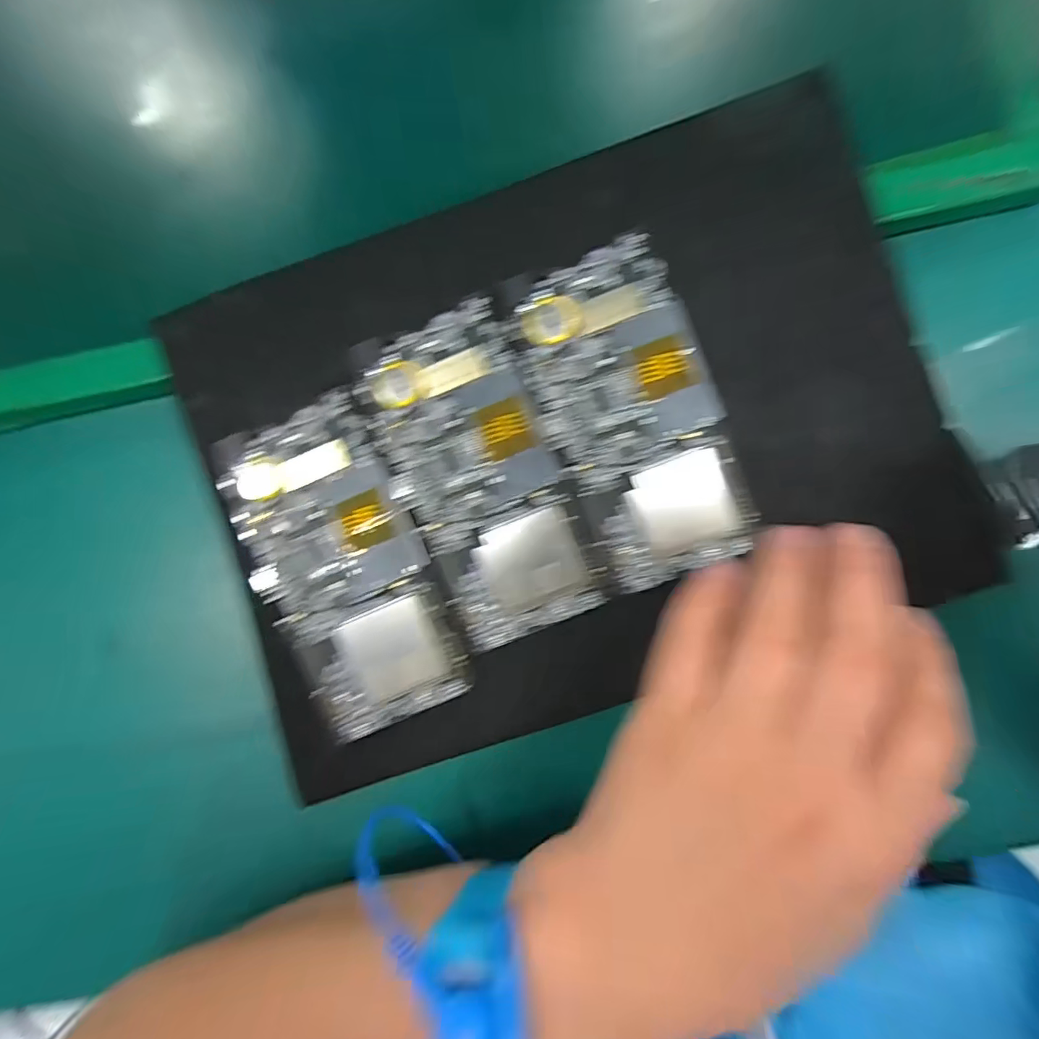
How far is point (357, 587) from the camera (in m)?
0.232
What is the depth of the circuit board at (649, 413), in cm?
22.7
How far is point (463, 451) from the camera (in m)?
0.226
